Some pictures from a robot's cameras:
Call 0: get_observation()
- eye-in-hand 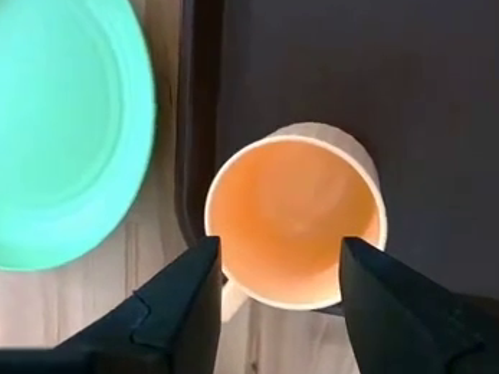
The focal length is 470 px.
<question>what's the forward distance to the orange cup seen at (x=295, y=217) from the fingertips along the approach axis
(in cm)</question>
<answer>The approach-axis offset between the TCP and the orange cup seen at (x=295, y=217) is 18.5 centimetres.</answer>
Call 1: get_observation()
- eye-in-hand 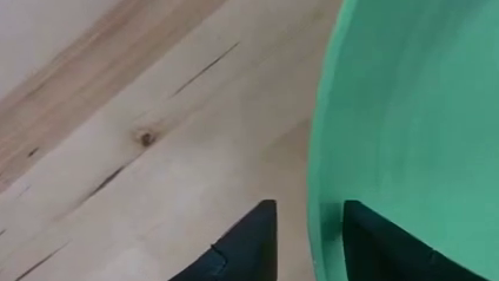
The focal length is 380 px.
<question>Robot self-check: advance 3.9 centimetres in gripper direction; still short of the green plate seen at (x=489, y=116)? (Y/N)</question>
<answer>N</answer>
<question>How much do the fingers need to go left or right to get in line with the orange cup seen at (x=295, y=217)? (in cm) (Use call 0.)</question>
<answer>Taken left-right from the claw, the orange cup seen at (x=295, y=217) is located 2.2 centimetres right.</answer>
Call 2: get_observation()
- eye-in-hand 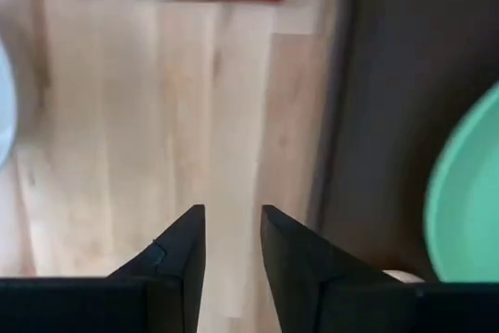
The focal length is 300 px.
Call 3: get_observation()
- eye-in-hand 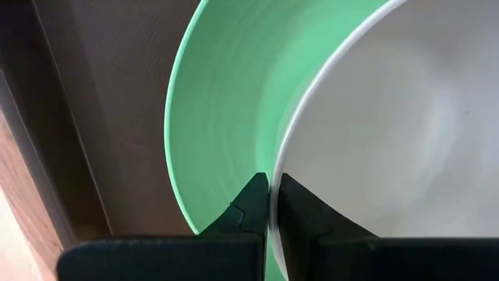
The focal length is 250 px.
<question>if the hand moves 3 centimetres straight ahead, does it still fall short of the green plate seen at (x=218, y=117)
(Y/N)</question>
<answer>Y</answer>
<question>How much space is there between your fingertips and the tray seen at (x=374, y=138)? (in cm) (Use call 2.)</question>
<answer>Distance from the claw tips to the tray seen at (x=374, y=138) is estimated at 18.7 centimetres.</answer>
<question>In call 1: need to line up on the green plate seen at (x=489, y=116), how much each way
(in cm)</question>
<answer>Before approaching the green plate seen at (x=489, y=116), the arm must first move 5.4 centimetres right and 2.6 centimetres up.</answer>
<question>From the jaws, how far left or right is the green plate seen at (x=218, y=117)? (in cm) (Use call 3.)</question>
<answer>The lateral offset of the green plate seen at (x=218, y=117) from the gripper fingertips is 3.1 centimetres left.</answer>
